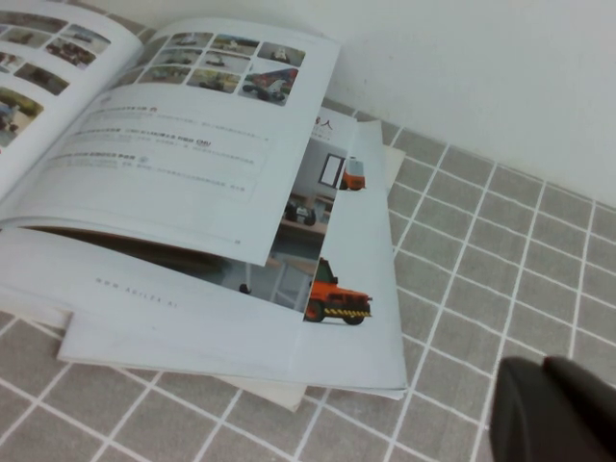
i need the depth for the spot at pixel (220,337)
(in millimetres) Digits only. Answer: 366
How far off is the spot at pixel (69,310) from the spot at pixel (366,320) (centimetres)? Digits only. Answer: 18.9
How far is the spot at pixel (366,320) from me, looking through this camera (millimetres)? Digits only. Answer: 395
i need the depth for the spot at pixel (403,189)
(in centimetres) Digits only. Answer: 51.2
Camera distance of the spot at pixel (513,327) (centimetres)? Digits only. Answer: 42.9
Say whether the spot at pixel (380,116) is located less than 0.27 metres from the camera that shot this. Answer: Nope.
